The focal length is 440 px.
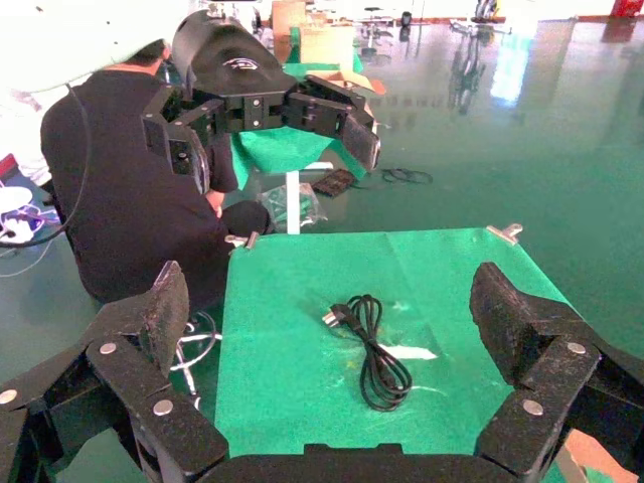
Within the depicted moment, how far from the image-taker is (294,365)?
0.654 m

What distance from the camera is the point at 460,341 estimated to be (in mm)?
704

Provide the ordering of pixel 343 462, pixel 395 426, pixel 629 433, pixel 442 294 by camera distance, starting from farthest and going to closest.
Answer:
pixel 442 294 > pixel 395 426 > pixel 629 433 > pixel 343 462

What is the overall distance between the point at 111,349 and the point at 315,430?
20.38 inches

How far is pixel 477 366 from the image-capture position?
660mm

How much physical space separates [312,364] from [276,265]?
265mm

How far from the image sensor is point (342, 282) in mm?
828

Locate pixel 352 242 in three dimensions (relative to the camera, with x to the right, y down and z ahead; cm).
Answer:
(6.4, 0.1, 94.6)

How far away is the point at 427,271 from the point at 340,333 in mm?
244

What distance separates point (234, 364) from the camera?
654 mm

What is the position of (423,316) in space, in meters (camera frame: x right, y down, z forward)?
(0.170, 0.127, 0.751)

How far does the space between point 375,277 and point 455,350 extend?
0.704 ft

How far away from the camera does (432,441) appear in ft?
1.819

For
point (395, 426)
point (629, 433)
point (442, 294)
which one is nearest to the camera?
point (629, 433)

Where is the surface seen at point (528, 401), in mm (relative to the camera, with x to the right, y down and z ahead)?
(38, 30, 83)

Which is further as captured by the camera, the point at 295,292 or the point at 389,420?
the point at 295,292

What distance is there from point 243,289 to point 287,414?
28.3 centimetres

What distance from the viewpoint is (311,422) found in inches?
22.61

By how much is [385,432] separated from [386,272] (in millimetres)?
351

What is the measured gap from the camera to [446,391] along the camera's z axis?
0.620m

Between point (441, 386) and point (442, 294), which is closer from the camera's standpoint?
point (441, 386)

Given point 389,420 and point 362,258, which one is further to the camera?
point 362,258

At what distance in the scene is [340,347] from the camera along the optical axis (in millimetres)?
688
